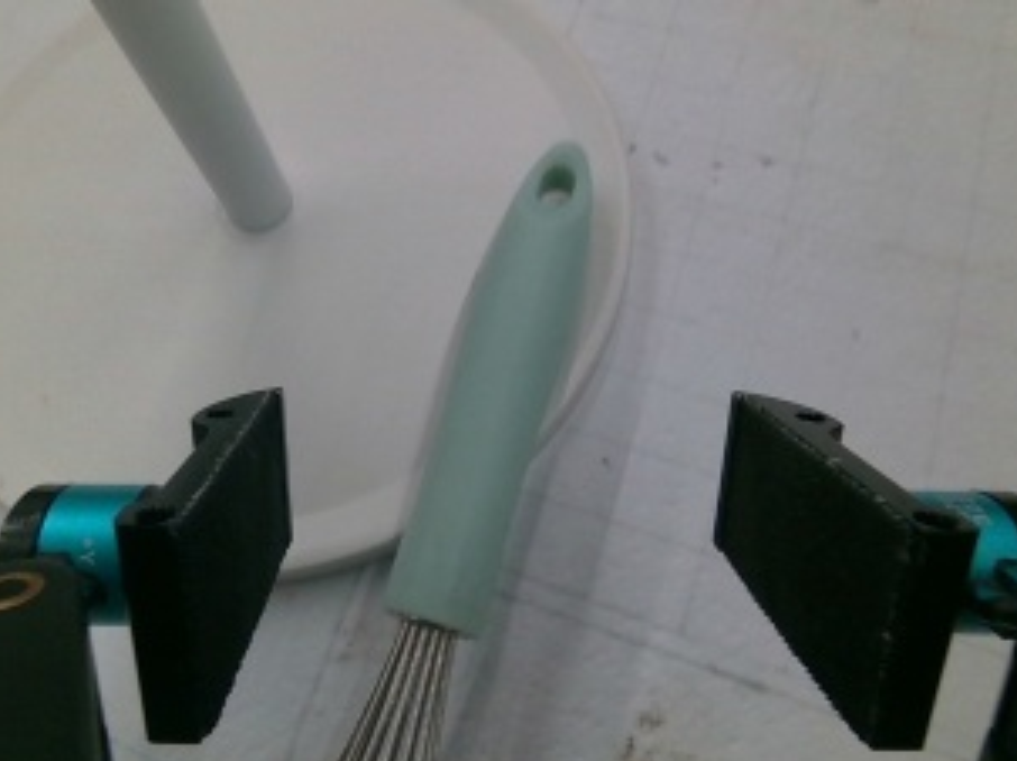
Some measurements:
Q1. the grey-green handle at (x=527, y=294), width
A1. 2.3 cm.

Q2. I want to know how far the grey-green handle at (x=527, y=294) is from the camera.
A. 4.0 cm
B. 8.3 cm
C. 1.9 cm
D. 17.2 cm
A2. D.

